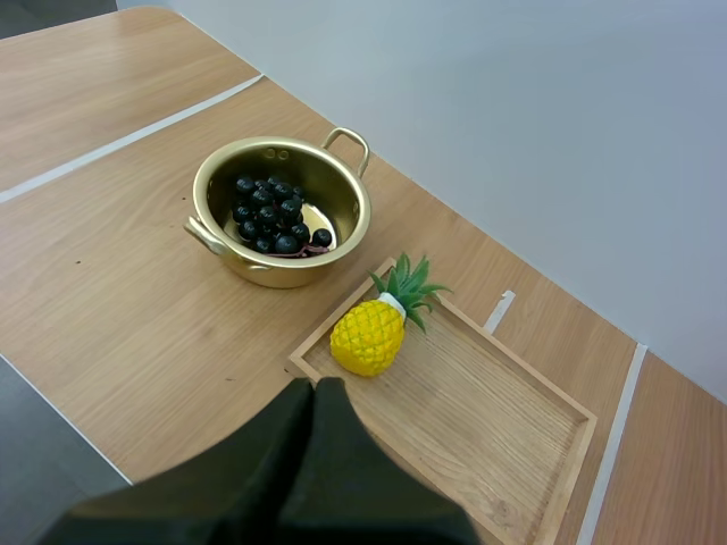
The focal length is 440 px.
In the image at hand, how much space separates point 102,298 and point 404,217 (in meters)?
0.333

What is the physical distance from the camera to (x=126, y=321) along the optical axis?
0.384 m

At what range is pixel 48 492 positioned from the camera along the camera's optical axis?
2.894 ft

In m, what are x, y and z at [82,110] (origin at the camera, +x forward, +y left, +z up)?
(0.504, 0.327, 0.190)

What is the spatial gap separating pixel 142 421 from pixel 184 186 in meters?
0.254

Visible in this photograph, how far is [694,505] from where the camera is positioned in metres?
0.427

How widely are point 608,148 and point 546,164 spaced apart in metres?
0.061

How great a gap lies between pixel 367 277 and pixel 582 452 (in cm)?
26.5

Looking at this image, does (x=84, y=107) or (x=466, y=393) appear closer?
(x=466, y=393)

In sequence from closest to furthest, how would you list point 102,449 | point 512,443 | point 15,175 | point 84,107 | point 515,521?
point 102,449
point 515,521
point 512,443
point 15,175
point 84,107

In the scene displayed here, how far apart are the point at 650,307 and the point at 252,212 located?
1.462 ft

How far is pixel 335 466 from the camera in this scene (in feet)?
0.226

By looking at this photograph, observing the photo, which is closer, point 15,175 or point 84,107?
point 15,175

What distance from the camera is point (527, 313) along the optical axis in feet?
1.665

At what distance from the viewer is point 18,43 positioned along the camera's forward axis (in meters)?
0.535

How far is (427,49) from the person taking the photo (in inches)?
18.35

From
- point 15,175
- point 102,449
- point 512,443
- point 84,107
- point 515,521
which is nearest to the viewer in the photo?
point 102,449

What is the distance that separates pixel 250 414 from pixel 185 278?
0.147 metres

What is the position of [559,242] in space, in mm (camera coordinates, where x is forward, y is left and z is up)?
(512, -224, 39)

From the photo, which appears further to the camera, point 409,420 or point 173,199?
point 173,199

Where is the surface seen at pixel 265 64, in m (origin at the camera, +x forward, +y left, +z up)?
(0.615, 0.142, 0.296)

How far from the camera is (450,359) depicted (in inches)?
17.22

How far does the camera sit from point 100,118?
50.4 cm
